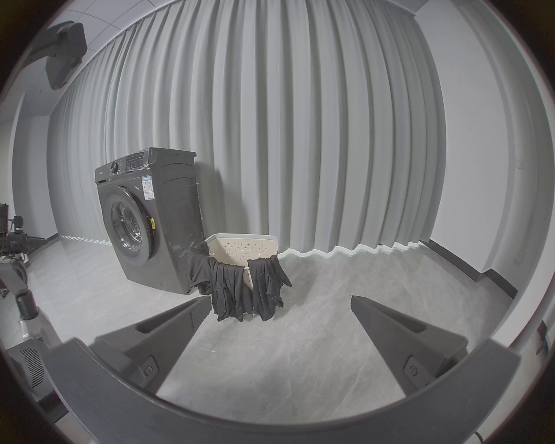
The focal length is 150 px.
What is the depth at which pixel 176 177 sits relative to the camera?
0.72 metres

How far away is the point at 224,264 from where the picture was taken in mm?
592

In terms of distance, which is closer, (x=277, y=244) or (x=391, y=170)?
(x=277, y=244)

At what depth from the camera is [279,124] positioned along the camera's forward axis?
3.025 feet

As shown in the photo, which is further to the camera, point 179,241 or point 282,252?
point 282,252

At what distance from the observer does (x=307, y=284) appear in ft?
3.00

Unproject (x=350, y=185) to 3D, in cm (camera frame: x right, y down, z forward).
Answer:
(57.6, -29.0, 111.3)

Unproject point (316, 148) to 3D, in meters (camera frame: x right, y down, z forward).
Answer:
(0.281, -0.535, 1.009)

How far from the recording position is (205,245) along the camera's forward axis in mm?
713

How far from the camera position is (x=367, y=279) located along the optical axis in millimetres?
914

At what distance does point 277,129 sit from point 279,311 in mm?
1135

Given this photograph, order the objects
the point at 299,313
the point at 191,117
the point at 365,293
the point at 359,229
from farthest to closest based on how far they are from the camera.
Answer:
the point at 359,229 > the point at 191,117 > the point at 365,293 > the point at 299,313

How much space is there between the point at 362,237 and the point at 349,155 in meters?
0.73

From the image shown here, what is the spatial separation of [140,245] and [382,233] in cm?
181.5

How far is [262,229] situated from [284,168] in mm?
496

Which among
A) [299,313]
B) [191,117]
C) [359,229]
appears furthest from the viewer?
[359,229]

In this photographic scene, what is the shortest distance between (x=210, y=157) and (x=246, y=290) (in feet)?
3.26

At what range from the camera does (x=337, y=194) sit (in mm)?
1082

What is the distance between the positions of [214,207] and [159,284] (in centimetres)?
70.6

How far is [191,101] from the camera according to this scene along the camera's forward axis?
870 mm

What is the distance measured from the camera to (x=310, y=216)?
116.5 cm

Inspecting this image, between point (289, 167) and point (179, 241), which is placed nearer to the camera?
point (179, 241)

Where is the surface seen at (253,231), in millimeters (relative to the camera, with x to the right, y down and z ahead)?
(-193, 75, 1212)
